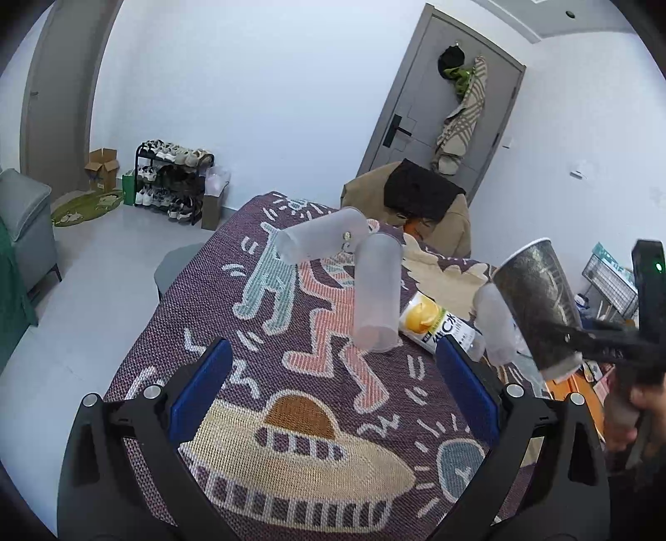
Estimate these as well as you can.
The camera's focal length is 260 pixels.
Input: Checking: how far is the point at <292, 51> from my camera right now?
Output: Maybe 123 cm.
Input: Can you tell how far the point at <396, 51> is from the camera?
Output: Roughly 120 cm from the viewpoint.
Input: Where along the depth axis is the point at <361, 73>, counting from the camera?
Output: Depth: 131 cm.
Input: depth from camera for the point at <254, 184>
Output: Maybe 175 cm.
